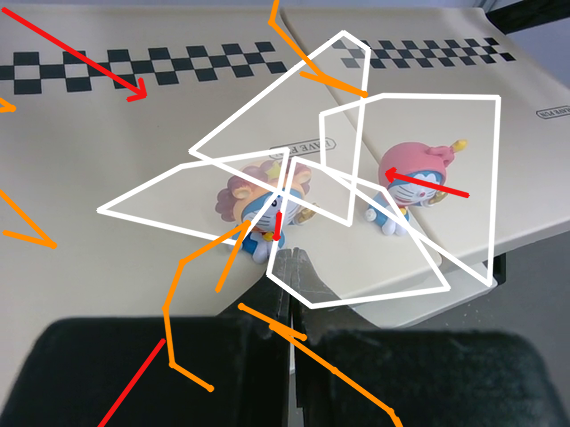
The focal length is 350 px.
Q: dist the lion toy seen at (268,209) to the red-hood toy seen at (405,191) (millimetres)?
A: about 62 millimeters
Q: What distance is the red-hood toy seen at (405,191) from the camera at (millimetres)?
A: about 150 millimeters
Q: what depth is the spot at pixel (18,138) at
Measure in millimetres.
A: about 168 millimeters
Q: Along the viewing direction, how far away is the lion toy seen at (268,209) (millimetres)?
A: about 131 millimeters
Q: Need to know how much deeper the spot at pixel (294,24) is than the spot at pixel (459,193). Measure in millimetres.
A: about 74 millimeters
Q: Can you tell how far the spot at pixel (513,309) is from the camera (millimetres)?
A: about 438 millimeters
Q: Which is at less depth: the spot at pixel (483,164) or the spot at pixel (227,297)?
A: the spot at pixel (227,297)
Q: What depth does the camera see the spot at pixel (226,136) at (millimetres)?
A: about 196 millimeters
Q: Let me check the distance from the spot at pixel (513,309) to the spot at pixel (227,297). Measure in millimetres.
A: about 438 millimeters
